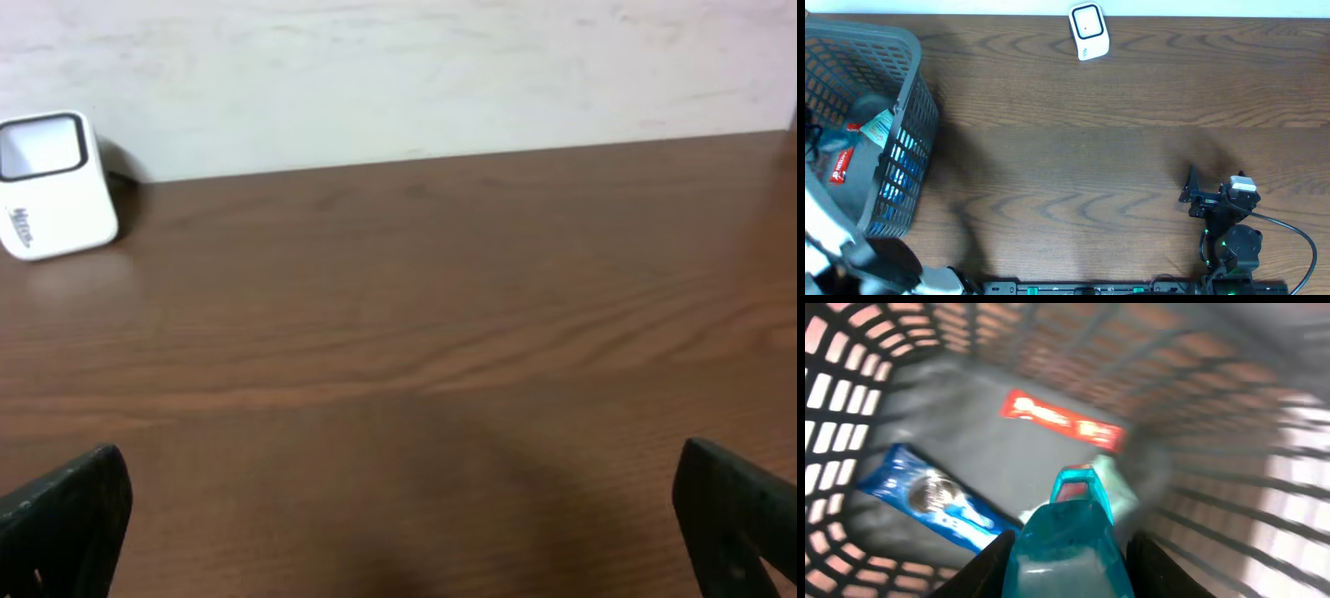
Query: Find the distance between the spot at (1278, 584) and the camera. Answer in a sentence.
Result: Its depth is about 0.223 meters.
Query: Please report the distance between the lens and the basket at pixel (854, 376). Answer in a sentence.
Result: The camera is 0.216 meters from the basket at pixel (854, 376).
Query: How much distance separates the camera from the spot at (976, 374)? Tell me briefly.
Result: Roughly 0.302 meters from the viewpoint.
